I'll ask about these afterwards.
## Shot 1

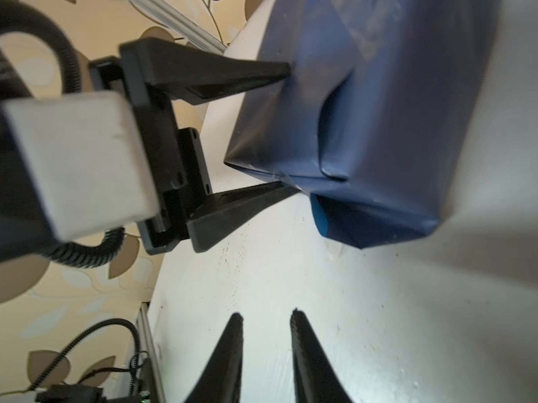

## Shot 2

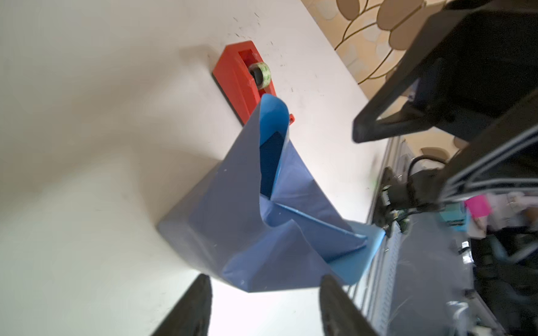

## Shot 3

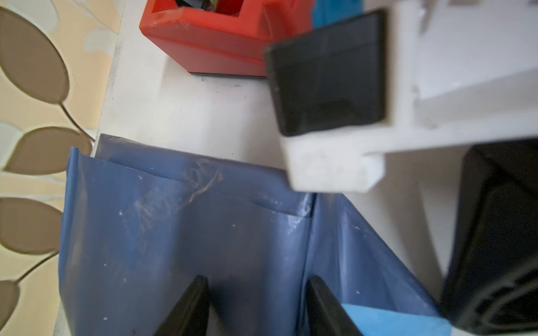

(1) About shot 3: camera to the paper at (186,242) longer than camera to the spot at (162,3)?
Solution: No.
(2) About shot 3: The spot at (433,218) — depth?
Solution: 12.4 cm.
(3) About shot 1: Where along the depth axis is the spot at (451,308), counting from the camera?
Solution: 10.4 cm.
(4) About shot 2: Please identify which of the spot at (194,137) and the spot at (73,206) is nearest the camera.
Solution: The spot at (73,206).
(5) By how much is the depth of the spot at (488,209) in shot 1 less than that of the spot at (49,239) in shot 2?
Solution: 9.5 cm.
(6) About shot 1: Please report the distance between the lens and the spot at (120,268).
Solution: 60.2 cm.
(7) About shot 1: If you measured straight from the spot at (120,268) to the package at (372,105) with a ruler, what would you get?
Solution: 71.1 cm.
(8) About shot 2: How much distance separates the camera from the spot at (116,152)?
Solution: 24.6 cm.
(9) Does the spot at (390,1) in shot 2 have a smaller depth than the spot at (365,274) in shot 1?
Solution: No.
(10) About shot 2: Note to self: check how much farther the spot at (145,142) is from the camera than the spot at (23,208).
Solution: 7.6 cm.
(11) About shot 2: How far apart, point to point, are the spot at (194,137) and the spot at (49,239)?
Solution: 18.7 cm.
